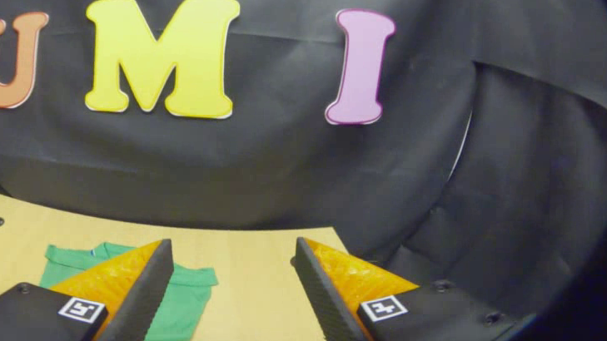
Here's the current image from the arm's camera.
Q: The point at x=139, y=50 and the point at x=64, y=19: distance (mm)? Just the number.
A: 234
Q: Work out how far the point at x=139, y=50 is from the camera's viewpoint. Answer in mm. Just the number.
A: 427
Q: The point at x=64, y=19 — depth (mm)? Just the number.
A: 322
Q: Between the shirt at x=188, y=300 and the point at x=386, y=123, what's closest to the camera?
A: shirt at x=188, y=300
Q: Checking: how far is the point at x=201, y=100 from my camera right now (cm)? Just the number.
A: 51.9
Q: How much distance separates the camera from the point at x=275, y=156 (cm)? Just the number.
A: 63.1
